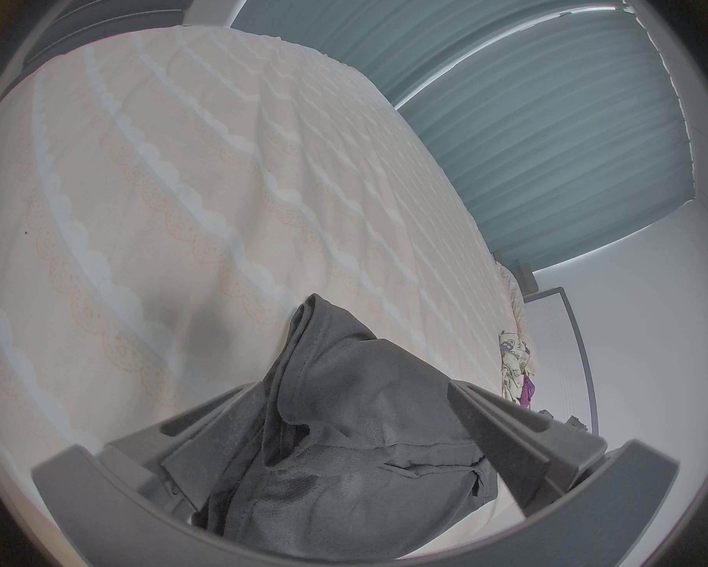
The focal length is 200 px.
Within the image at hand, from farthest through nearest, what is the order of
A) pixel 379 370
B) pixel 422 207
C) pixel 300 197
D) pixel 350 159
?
pixel 422 207
pixel 350 159
pixel 300 197
pixel 379 370

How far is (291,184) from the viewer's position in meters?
0.185

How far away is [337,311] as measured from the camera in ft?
0.494

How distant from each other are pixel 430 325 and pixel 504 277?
1.416m

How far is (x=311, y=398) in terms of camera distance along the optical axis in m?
0.120

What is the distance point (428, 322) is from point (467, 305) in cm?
24.5

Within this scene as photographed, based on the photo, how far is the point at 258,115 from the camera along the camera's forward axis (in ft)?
0.595

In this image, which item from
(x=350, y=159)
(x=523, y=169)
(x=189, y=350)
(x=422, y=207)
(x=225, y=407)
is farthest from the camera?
(x=523, y=169)

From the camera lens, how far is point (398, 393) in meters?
0.171

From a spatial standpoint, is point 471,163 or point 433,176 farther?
point 471,163

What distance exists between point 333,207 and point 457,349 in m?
0.318

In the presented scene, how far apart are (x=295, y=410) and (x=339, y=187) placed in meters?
0.241

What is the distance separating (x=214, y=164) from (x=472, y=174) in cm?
164.6

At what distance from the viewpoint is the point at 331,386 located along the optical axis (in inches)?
5.18

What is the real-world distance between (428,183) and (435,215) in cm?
17.6

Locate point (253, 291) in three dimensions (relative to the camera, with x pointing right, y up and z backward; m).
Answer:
(-0.070, -0.005, -0.130)

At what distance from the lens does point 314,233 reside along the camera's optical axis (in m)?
0.187

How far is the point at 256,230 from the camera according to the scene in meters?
0.145

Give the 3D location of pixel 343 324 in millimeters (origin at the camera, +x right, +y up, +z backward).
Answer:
(-8, -30, -148)

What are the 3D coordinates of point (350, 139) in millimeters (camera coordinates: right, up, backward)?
(-6, 264, -321)

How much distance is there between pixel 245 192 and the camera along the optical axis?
0.479ft

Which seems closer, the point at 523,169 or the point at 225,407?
the point at 225,407

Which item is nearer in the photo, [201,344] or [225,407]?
[225,407]
